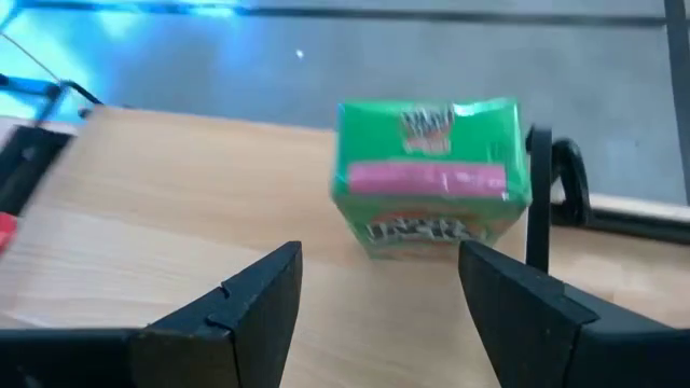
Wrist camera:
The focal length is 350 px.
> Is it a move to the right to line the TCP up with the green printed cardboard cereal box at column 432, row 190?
Yes
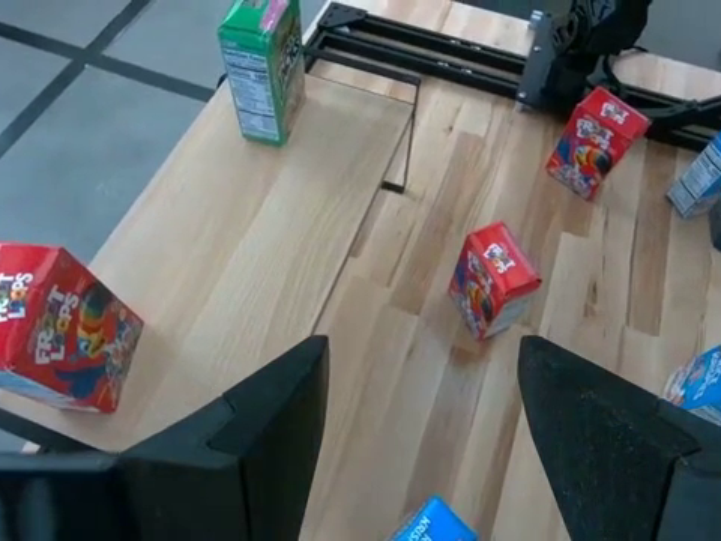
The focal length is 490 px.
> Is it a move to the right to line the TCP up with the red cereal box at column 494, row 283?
Yes
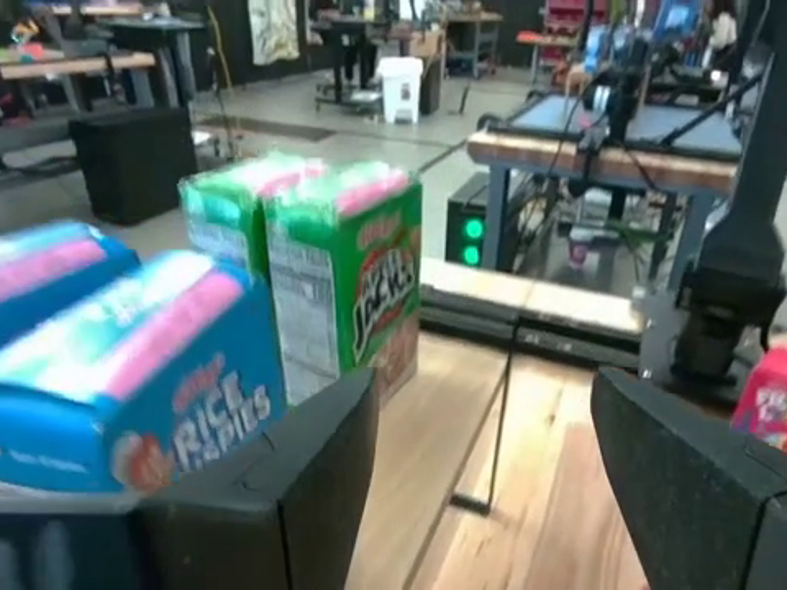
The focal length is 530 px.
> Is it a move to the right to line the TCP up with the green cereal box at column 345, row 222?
No
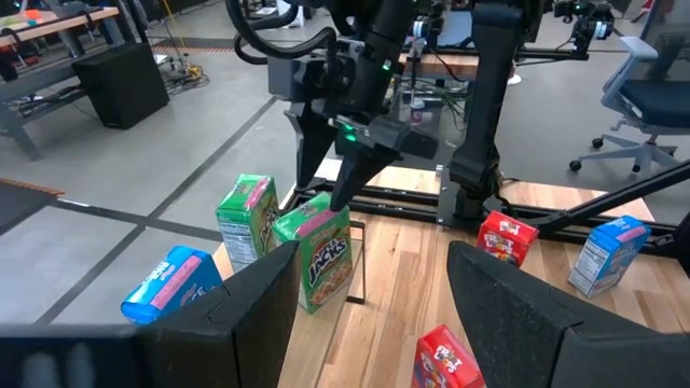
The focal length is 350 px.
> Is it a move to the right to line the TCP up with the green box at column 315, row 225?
No
